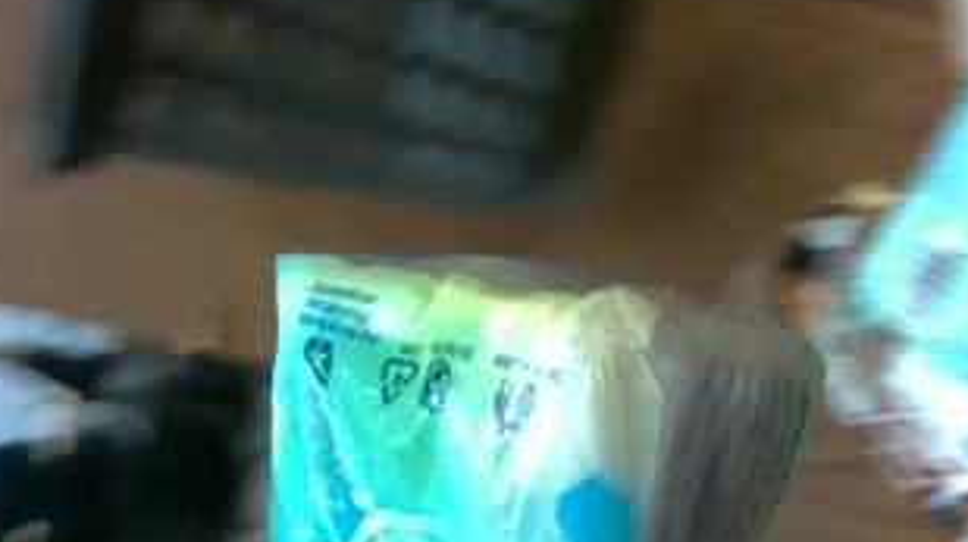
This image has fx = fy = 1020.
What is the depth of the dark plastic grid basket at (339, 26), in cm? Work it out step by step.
Physical size ≈ 28.8 cm
Opposite edges: (54, 28), (621, 28)
Size in pixels = 621 − 54 = 567 px
Distance from the camera = focal length × physical size ÷ size in pixels = 1020 × 28.8 ÷ 567 = 51.8 cm
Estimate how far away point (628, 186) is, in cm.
55.3
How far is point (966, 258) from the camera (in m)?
0.279
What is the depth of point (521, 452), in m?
0.079
